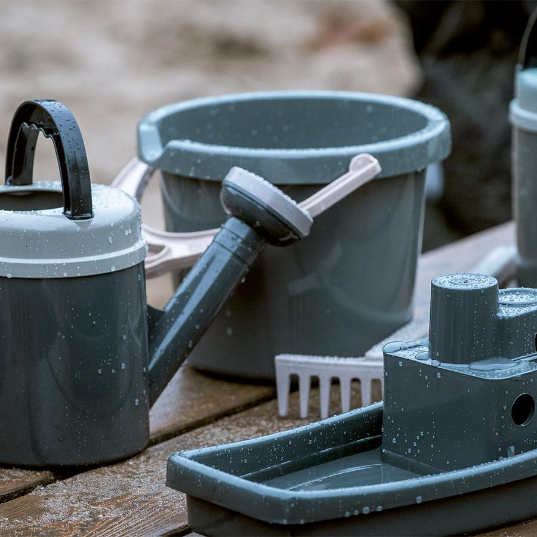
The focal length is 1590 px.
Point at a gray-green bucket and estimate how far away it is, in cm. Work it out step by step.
Position in the image: (340, 239)
Endpoints: (274, 93), (336, 354)
Apparent span = √((336 - 274)² + (354 - 93)²) = 268 px
Actual span ≈ 15.2 cm
Depth = focal length · actual span / apparent span = 1590 · 15.2 / 268 = 90.2 cm
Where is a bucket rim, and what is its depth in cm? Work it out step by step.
Position in the image: (293, 159)
Endpoints: (138, 147), (450, 140)
Apparent span = √((450 - 138)² + (147 - 140)²) = 312 px
Actual span ≈ 17.4 cm
Depth = focal length · actual span / apparent span = 1590 · 17.4 / 312 = 88.7 cm
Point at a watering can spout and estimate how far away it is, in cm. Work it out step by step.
Position in the image: (221, 269)
Endpoints: (150, 404), (277, 189)
Apparent span = √((277 - 150)² + (404 - 189)²) = 250 px
Actual span ≈ 13.2 cm
Depth = focal length · actual span / apparent span = 1590 · 13.2 / 250 = 84.0 cm
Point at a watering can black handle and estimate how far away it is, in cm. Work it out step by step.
Position in the image: (64, 149)
Endpoints: (22, 104), (89, 217)
Apparent span = √((89 - 22)² + (217 - 104)²) = 131 px
Actual span ≈ 6.4 cm
Depth = focal length · actual span / apparent span = 1590 · 6.4 / 131 = 77.7 cm
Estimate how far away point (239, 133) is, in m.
1.001
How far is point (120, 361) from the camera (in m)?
0.788
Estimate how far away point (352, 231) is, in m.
0.888
